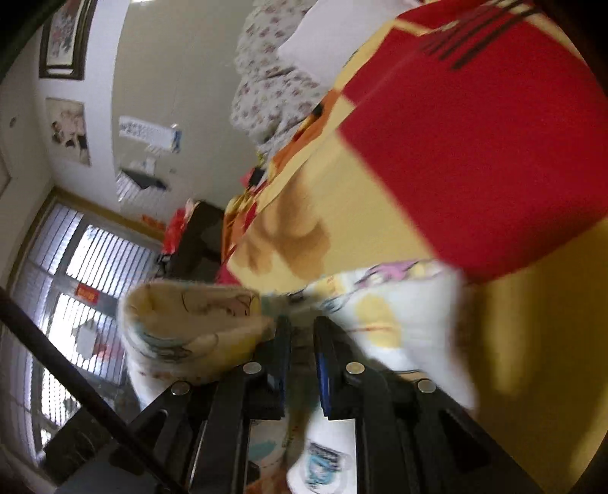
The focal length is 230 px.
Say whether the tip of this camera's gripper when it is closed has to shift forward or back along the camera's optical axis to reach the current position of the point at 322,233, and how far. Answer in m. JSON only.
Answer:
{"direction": "forward", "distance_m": 0.025}

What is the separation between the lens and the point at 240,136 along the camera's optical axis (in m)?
1.172

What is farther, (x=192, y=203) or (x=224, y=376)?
(x=192, y=203)

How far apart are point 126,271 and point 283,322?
2543 millimetres

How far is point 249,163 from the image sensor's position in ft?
4.441

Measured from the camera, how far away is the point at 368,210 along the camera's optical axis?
0.388 feet

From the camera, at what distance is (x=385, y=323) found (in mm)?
81

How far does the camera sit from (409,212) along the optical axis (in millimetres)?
98

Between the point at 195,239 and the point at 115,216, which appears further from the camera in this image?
the point at 115,216

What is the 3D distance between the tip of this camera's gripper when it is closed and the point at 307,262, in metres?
0.060

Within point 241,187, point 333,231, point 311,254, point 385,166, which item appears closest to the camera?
point 385,166

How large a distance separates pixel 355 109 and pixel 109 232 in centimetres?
277.8

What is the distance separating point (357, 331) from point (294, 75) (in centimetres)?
76.9

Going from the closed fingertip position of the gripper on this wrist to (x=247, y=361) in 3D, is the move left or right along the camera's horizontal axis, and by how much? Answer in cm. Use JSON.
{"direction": "left", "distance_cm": 2.2}

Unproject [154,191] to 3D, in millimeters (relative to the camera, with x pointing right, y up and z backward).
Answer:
(-1228, 594, -1639)

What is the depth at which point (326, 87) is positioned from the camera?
48.7 cm

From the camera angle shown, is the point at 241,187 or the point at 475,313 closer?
the point at 475,313

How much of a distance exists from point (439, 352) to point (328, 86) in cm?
63.4

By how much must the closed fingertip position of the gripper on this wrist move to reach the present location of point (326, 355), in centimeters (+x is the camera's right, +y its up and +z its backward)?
(0.9, 0.2, 4.8)

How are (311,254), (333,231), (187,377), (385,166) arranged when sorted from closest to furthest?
(187,377) < (385,166) < (333,231) < (311,254)

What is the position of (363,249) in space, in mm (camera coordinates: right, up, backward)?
(36, 7, -128)

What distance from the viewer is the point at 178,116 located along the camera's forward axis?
103.6 centimetres

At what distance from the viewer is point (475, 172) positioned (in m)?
0.065

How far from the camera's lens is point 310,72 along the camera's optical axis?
47.3 centimetres

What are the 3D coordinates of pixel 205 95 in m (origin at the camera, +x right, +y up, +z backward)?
(-0.501, 0.877, -0.930)

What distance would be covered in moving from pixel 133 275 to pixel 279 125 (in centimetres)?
214.6
